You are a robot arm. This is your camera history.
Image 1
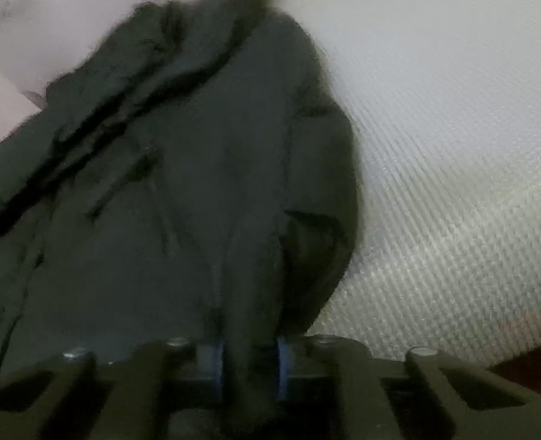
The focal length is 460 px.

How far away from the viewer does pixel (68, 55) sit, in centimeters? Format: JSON {"value_cm": 64.9}
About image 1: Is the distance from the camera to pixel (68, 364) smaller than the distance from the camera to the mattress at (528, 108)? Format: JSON {"value": true}
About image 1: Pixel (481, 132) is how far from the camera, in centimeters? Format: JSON {"value_cm": 15.6}
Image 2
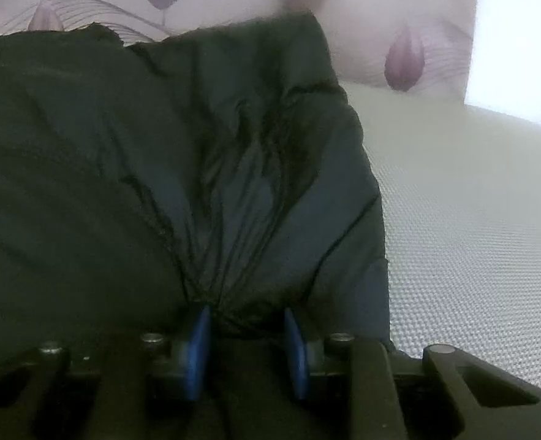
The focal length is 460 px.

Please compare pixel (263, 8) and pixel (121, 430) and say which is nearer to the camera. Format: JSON {"value": "pixel (121, 430)"}
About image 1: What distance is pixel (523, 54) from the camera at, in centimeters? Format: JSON {"value_cm": 16.6}
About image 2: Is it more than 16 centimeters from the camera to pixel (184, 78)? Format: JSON {"value": true}
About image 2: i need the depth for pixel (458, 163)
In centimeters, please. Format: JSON {"value_cm": 35.1}
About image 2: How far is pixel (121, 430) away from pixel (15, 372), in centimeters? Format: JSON {"value_cm": 2.9}
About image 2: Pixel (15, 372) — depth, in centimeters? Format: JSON {"value_cm": 7.2}
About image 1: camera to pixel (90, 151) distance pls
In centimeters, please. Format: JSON {"value_cm": 39.5}
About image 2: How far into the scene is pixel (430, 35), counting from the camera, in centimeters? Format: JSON {"value_cm": 49.1}
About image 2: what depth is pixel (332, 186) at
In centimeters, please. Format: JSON {"value_cm": 16.1}
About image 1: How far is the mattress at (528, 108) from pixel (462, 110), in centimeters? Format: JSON {"value_cm": 2.9}
